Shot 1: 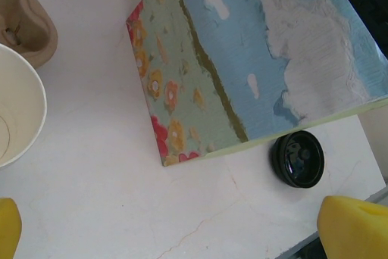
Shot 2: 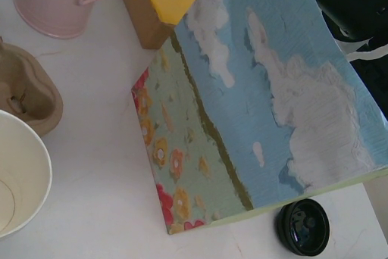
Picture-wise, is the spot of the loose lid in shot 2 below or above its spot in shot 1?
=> Below
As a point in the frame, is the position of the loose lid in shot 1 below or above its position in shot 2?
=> Above
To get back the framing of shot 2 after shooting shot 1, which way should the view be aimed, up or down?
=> Up
